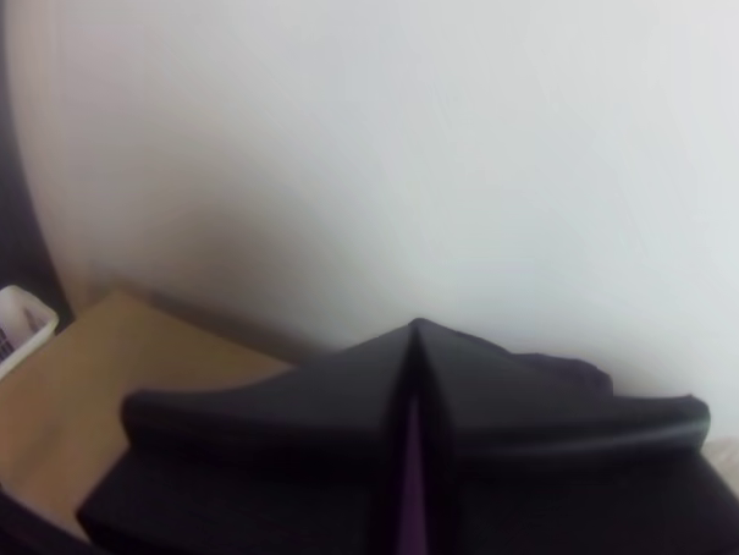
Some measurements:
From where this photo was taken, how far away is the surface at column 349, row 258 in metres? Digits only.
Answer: 0.637
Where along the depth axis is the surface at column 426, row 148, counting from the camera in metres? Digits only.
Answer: 0.498
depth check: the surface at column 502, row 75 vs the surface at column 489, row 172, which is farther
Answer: surface at column 489, row 172
